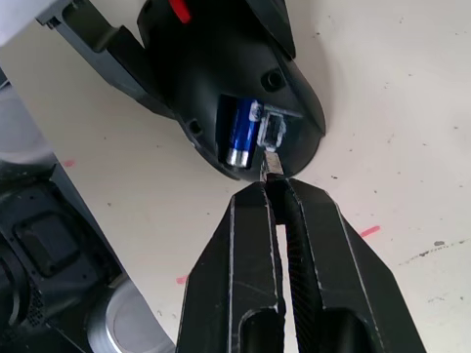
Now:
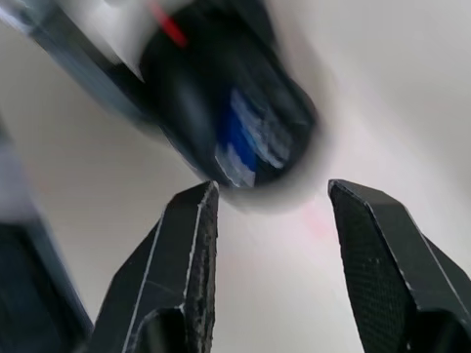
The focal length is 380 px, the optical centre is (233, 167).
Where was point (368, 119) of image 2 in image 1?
[383, 102]
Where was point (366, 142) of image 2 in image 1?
[379, 125]
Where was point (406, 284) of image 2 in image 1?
on the gripper
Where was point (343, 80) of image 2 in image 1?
[361, 60]
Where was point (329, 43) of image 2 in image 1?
[349, 19]
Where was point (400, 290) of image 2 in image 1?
on the gripper
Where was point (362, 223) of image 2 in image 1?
on the gripper
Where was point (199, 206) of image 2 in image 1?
on the gripper
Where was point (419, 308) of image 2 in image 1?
on the gripper
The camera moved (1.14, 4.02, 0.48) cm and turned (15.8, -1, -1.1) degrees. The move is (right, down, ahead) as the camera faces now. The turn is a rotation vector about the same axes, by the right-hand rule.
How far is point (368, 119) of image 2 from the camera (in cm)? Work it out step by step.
Match in image 1: (383, 102)
Lens distortion: small
Corrected for the turn = (383, 102) rotated by (-15.8, 1, 1.1) degrees = (390, 210)
Parallax in y = 210 - 119 = 91 px
Pixels from centre = 210 - 167 = 43 px
Depth = (focal length · move down - pixels from centre · move ahead) / parallax = (380 · 4.02 - 43 · 0.48) / 91 = (1527.6 - 20.64) / 91 = 1506.96 / 91 = 16.6 cm
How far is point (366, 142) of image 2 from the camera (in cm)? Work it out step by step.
Match in image 1: (379, 125)
Lens distortion: small
Corrected for the turn = (379, 125) rotated by (-15.8, 1, 1.1) degrees = (388, 234)
Parallax in y = 234 - 142 = 92 px
Pixels from centre = 234 - 167 = 67 px
Depth = (focal length · move down - pixels from centre · move ahead) / parallax = (380 · 4.02 - 67 · 0.48) / 92 = (1527.6 - 32.16) / 92 = 1495.44 / 92 = 16.3 cm
